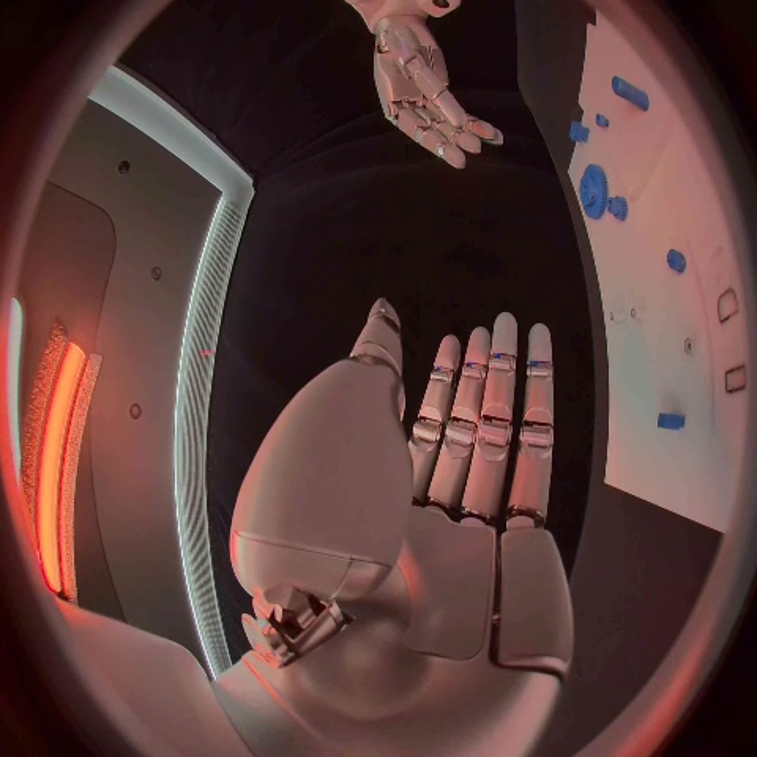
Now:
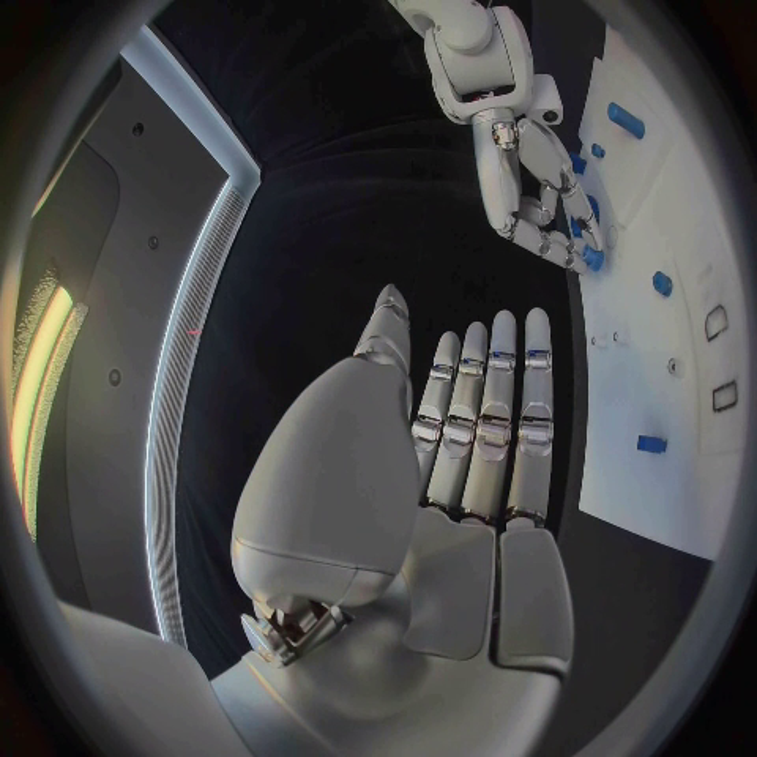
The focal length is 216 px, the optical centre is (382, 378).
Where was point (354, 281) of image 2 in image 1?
[362, 276]
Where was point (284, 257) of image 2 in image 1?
[289, 263]
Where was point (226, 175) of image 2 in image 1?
[219, 192]
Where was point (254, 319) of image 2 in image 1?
[266, 329]
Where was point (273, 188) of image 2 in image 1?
[268, 195]
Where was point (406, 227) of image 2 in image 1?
[408, 213]
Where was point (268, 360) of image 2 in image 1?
[285, 368]
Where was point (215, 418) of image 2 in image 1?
[238, 433]
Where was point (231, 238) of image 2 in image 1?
[232, 253]
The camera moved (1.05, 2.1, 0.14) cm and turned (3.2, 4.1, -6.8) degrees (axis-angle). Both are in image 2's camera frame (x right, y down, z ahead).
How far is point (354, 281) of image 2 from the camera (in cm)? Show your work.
Same point in image 1: (362, 276)
Lens distortion: too large to triangulate
Depth ≈ 73.7 cm
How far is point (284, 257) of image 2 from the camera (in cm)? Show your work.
Same point in image 1: (289, 263)
Lens distortion: too large to triangulate
Depth ≈ 90.6 cm
